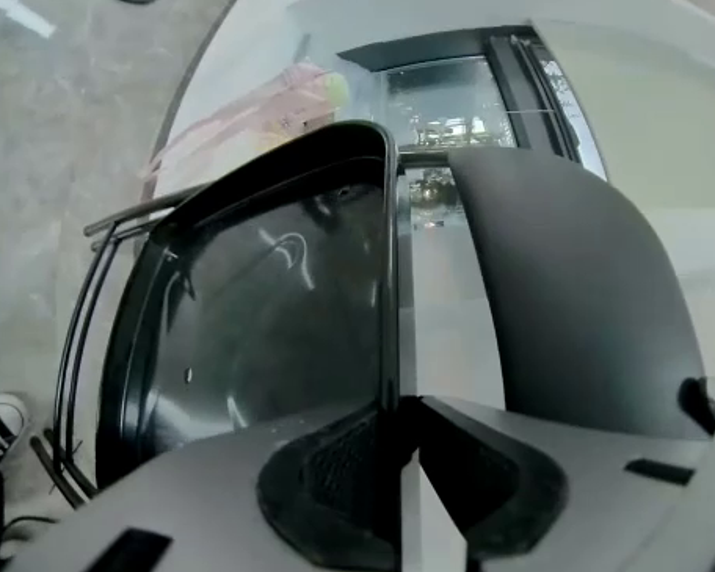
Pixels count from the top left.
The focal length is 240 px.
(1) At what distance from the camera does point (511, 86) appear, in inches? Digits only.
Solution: 18.4
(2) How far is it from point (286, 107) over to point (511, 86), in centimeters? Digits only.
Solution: 62.8
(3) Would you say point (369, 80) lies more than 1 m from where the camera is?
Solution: no
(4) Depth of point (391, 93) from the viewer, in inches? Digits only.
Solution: 27.1
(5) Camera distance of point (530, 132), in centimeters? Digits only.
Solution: 44.9
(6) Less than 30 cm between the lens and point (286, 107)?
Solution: no
